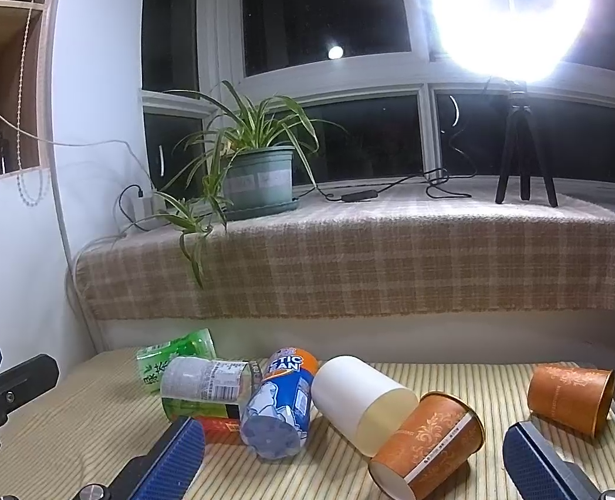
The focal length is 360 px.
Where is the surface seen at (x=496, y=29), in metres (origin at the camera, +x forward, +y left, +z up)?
(0.430, -0.271, 0.360)

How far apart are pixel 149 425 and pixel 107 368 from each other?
0.23 m

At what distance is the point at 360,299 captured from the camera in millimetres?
475

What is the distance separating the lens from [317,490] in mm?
265

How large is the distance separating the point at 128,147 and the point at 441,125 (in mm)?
941

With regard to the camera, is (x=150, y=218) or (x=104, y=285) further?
(x=150, y=218)

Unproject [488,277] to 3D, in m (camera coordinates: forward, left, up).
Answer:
(0.419, -0.229, -0.030)

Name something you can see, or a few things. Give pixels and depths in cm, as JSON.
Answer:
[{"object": "blue bottle", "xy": [279, 411], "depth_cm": 30.0}, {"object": "white cup", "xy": [361, 402], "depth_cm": 29.1}, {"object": "green bottle", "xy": [172, 364], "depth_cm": 36.3}, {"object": "white label", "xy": [208, 382], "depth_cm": 34.2}]

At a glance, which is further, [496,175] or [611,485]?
[496,175]

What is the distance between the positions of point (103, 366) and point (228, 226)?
346 millimetres

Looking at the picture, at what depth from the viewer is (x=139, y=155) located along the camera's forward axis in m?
0.85

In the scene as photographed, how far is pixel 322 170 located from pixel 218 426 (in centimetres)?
105.6

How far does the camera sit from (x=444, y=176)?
1139 mm

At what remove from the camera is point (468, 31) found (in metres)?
0.47

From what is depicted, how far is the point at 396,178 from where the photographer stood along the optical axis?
46.69 inches

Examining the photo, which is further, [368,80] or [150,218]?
[368,80]

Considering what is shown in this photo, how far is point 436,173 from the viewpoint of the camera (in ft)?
3.71

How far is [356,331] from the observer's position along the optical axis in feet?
1.61
